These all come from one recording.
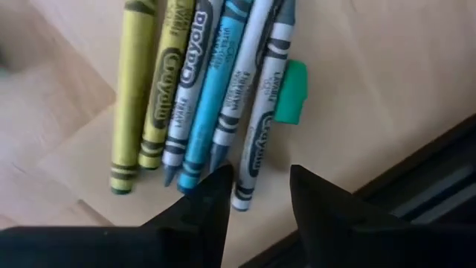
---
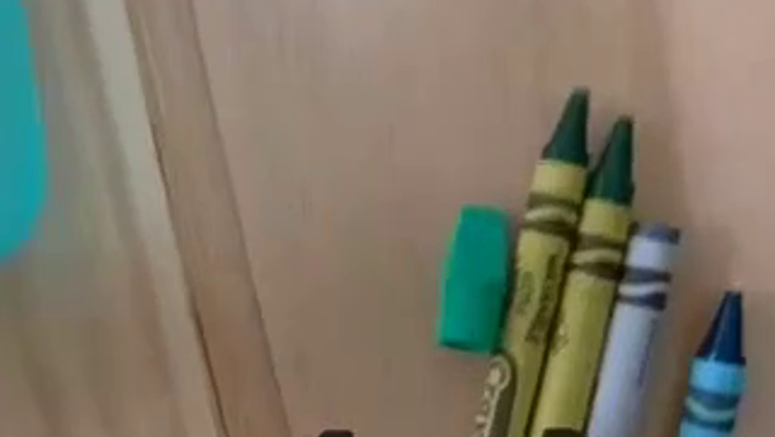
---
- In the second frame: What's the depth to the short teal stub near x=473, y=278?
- The depth at the short teal stub near x=473, y=278 is 5.2 inches.
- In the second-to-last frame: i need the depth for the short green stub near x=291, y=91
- The short green stub near x=291, y=91 lies at roughly 3.8 inches from the camera.
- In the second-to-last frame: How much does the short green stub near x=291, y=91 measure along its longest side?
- The longest visible dimension of the short green stub near x=291, y=91 is 1.0 inches.
